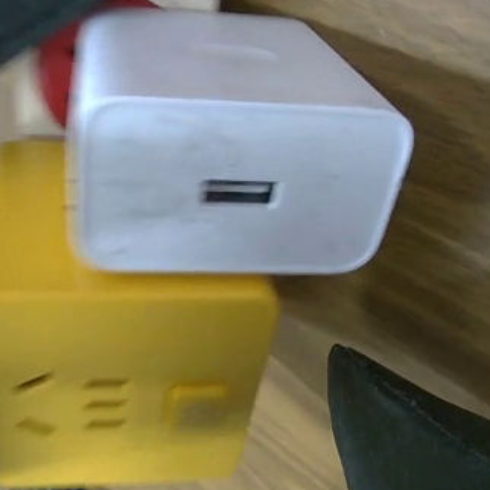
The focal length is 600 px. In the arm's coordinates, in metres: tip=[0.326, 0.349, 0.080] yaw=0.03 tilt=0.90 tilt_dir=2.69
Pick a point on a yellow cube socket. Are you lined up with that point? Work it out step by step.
Yellow cube socket: at (117, 373)
Going straight down, the gripper lands at: (278, 296)
Error right in the image ≈ 0.016 m, ignoring height (the point only appears left of the landing spot because of the viewpoint)
Error up in the image ≈ 0.017 m, ignoring height (the point only appears below the landing spot because of the viewpoint)
Image right, in the arm's axes = (cos(yaw), sin(yaw)) = (cos(0.03), sin(0.03)) = (1.000, 0.030)
Image up, in the arm's axes = (-sin(yaw), cos(yaw)) = (-0.030, 1.000)
Move = error right × image right + error up × image up = 0.016 × (1.000, 0.030) + 0.017 × (-0.030, 1.000) = (0.015, 0.017) m
Target = tip + move = (0.326, 0.349) + (0.015, 0.017) = (0.341, 0.366) m
Distance to move = √(0.015² + 0.017²) = 0.023 m
Lined up (within 0.02 m)? 0.023 ≥ 0.02, so no
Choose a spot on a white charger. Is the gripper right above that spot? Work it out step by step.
White charger: at (239, 159)
Going straight down, the gripper lands at: (278, 296)
Error right in the image ≈ 0.032 m, ignoring height (the point only appears left of the landing spot because of the viewpoint)
Error up in the image ≈ 0.060 m
Image right, in the arm's axes = (cos(yaw), sin(yaw)) = (cos(0.03), sin(0.03)) = (1.000, 0.030)
Image up, in the arm's axes = (-sin(yaw), cos(yaw)) = (-0.030, 1.000)
Move = error right × image right + error up × image up = 0.032 × (1.000, 0.030) + 0.060 × (-0.030, 1.000) = (0.030, 0.061) m
Target = tip + move = (0.326, 0.349) + (0.030, 0.061) = (0.356, 0.410) m
Distance to move = √(0.030² + 0.061²) = 0.068 m
Lined up (within 0.02 m)? 0.068 ≥ 0.02, so no
